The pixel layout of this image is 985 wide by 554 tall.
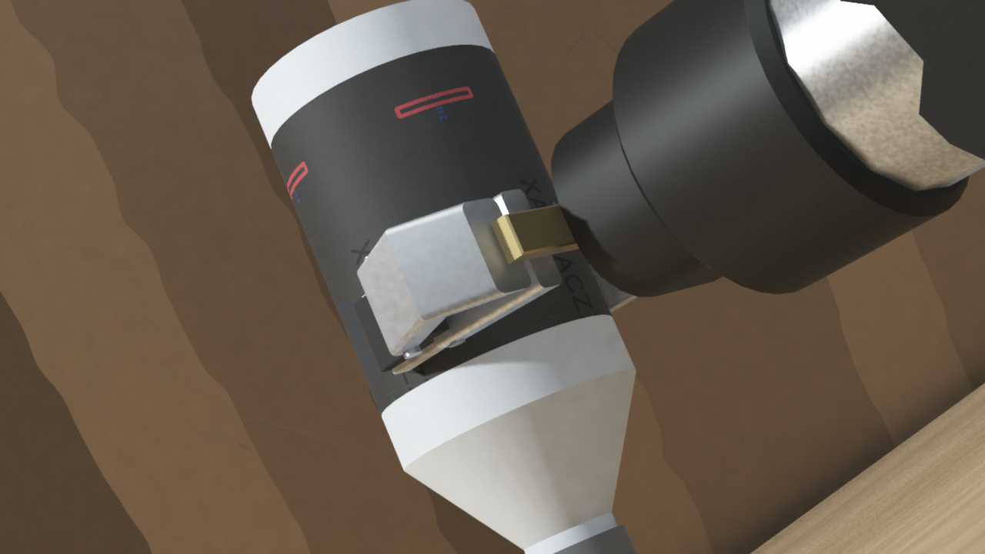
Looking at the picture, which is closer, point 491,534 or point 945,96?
point 945,96

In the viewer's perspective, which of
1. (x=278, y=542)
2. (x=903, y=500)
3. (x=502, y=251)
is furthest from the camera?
(x=903, y=500)

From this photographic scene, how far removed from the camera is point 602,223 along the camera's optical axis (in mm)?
395

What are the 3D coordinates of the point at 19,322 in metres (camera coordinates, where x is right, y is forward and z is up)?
(-0.153, 0.547, -0.015)

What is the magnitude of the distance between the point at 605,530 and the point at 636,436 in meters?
0.208

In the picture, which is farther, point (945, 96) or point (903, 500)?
point (903, 500)

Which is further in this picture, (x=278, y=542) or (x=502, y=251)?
(x=278, y=542)

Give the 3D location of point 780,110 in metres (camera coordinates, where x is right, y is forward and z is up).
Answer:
(0.059, 0.349, 0.034)

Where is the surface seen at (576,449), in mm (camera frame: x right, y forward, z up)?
(22, 442, -45)

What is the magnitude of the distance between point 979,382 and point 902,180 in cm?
40.1

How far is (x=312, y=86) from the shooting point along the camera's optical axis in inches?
17.90

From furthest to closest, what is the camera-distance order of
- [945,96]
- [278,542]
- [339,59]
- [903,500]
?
[903,500] → [278,542] → [339,59] → [945,96]

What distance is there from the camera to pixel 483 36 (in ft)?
1.562

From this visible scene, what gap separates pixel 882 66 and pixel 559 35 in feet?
0.965

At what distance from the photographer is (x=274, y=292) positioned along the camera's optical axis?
1.917ft

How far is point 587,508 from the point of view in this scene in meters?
0.448

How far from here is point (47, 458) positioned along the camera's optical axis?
55.6 cm

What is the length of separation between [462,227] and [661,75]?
5.8cm

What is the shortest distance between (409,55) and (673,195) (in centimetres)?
10.9

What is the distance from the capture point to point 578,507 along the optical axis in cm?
44.6

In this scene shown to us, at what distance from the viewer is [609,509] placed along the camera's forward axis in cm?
45.6

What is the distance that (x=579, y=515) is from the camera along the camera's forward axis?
17.61 inches

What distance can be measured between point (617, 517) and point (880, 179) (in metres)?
0.325
